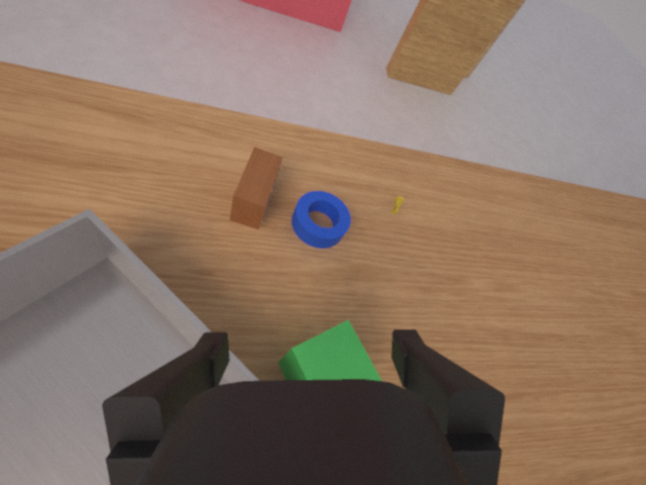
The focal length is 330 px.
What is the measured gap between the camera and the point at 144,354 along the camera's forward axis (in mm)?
225

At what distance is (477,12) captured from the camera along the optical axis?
5.230ft

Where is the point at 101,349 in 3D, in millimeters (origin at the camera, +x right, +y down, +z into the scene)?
(-148, 71, 219)

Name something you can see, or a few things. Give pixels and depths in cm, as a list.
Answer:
- bolt (398, 203): 37.1 cm
- block (329, 357): 21.9 cm

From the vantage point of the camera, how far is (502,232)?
1.358ft

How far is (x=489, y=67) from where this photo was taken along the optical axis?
2384 mm

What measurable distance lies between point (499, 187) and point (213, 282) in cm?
40.5

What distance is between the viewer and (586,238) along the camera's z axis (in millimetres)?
466

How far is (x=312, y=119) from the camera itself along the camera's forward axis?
147.6 cm

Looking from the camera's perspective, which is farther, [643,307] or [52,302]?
[643,307]

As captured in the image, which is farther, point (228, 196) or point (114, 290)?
point (228, 196)

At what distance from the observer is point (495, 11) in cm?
159.5

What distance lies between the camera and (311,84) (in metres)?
1.606

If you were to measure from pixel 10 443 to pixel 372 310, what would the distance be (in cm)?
25.5

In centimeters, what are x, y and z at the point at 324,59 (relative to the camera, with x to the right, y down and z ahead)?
(0.8, -98.2, 175.5)

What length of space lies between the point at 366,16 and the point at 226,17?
0.997m

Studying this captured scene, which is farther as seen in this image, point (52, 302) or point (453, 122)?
point (453, 122)

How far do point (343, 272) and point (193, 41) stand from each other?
5.322 feet
